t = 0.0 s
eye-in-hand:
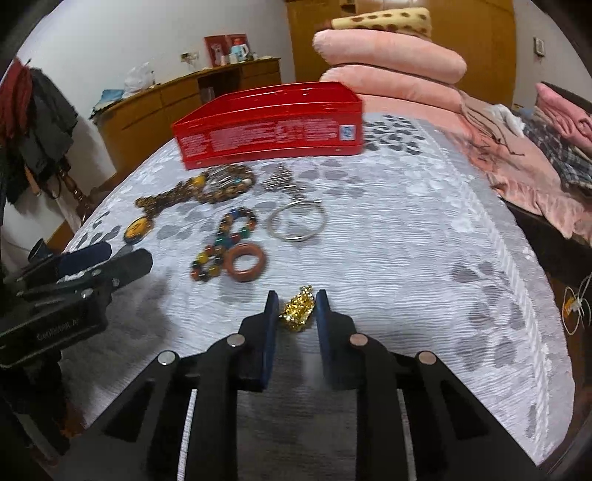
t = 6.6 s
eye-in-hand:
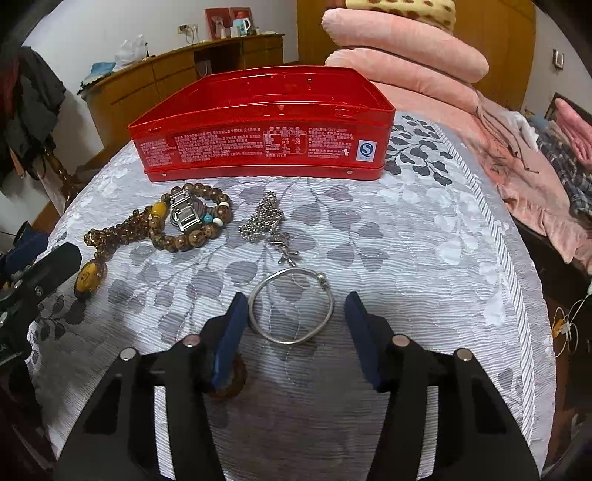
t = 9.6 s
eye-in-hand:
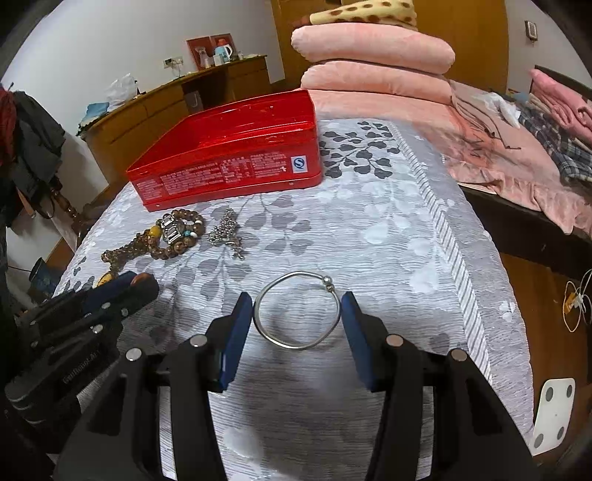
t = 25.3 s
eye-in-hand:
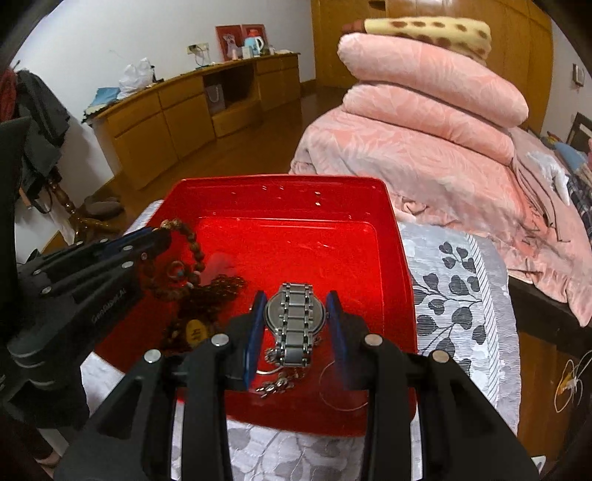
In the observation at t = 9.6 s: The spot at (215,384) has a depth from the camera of 6 cm.
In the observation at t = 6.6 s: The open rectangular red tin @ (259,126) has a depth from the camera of 16 cm.
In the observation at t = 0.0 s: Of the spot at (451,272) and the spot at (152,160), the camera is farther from the spot at (152,160).
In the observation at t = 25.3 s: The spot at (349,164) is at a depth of 57 cm.
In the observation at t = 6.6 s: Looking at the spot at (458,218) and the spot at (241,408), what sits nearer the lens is the spot at (241,408).
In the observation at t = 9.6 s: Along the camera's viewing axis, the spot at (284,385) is 12 cm out.
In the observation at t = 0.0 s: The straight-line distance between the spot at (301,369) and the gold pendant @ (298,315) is 3 cm.
